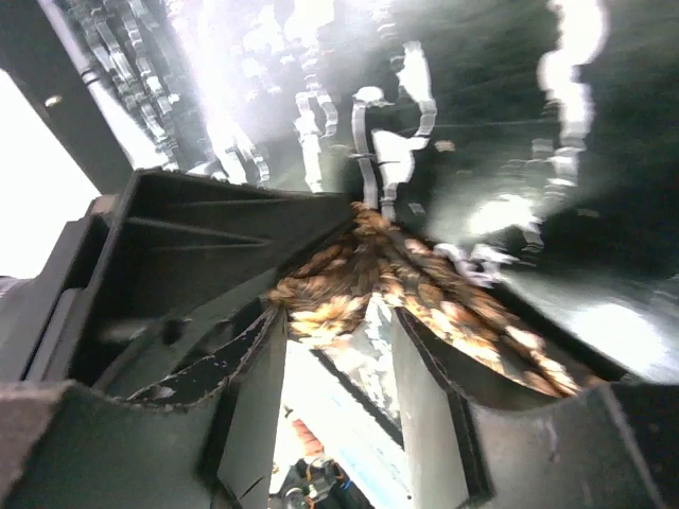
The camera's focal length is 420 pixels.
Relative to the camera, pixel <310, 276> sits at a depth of 6.0 in.
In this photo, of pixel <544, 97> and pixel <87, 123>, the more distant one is pixel <87, 123>.
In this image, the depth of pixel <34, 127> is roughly 25.5 in.
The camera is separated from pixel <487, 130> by 3.8 in.
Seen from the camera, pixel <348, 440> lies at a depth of 21.9 in.
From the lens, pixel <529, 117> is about 3.4 in away.
